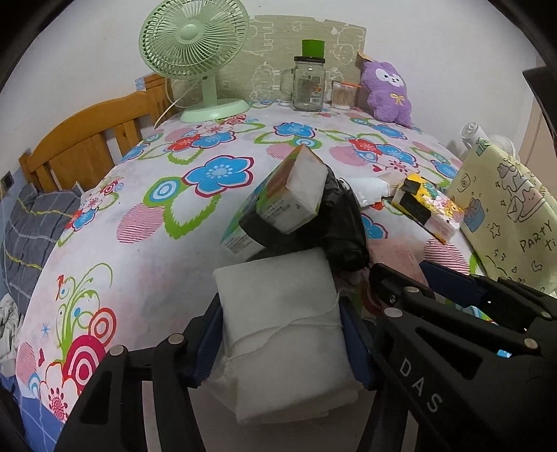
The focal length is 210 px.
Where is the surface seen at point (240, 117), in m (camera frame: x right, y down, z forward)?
(-0.084, -0.264, 0.390)

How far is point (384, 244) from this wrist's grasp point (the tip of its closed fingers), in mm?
87

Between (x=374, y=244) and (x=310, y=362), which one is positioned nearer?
(x=310, y=362)

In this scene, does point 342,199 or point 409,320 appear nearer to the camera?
point 409,320

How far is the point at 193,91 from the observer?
468 millimetres

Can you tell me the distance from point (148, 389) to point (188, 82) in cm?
67.9

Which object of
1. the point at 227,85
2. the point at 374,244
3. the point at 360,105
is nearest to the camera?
the point at 374,244

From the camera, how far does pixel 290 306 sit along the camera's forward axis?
9.8cm

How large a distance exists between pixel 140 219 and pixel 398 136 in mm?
467

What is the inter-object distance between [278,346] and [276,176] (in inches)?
3.27

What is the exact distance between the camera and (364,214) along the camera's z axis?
0.598 feet

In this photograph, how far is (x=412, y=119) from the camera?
55.0cm

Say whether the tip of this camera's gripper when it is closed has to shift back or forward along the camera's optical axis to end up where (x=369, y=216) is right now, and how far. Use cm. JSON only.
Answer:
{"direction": "forward", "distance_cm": 5.1}

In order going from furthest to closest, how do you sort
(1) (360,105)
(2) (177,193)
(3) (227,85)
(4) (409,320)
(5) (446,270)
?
1. (1) (360,105)
2. (3) (227,85)
3. (2) (177,193)
4. (5) (446,270)
5. (4) (409,320)

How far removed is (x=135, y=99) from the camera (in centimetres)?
41.1

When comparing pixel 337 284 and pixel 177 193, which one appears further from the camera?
pixel 177 193

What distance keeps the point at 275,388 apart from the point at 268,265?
6.1 cm

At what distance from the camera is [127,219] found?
0.177 m

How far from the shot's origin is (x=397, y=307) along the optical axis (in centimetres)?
8.0

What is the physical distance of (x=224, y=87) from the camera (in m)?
0.477

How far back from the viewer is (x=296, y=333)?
9.1cm

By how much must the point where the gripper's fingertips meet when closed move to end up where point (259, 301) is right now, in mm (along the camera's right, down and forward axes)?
(-10, -7, -31)

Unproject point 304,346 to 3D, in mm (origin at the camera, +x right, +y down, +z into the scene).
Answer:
(11, 46, 88)

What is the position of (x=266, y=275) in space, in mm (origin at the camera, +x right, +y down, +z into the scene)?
(-7, 17, 108)

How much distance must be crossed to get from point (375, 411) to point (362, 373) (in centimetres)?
1.7

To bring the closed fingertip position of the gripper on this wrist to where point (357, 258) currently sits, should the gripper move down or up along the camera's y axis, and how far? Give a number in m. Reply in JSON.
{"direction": "up", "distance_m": 0.025}
